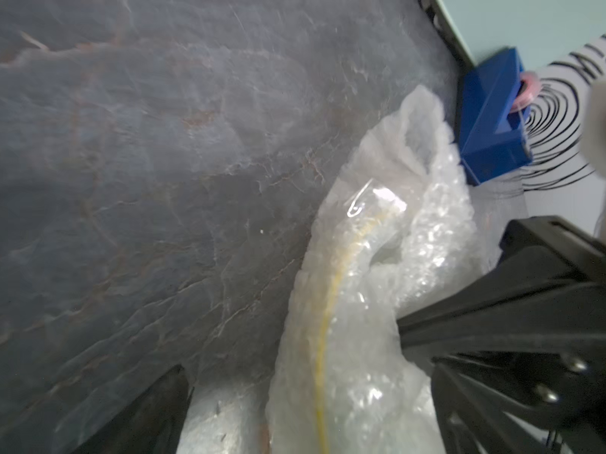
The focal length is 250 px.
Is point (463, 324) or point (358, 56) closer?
point (463, 324)

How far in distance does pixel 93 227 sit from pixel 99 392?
2.09 inches

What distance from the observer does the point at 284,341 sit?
12.6 cm

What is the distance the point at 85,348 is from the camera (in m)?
0.087

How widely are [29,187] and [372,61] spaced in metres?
0.234

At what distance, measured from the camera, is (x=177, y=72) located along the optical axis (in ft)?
0.383

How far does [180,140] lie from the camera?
11.4cm

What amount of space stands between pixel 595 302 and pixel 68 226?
0.187 meters

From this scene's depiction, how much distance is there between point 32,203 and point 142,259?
0.035 meters

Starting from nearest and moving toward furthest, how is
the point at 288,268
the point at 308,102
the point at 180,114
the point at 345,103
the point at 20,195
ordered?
the point at 20,195, the point at 180,114, the point at 288,268, the point at 308,102, the point at 345,103

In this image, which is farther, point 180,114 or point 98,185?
point 180,114

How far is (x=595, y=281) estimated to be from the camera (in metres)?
0.092

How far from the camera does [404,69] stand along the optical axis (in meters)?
0.253

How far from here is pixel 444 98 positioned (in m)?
0.308

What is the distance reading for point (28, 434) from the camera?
77 mm

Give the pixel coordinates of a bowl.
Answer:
(325,314)

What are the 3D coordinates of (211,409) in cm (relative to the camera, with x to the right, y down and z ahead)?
(-3.8, 7.2, 10.7)

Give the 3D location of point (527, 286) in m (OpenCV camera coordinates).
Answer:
(0.091, 0.023, 0.100)
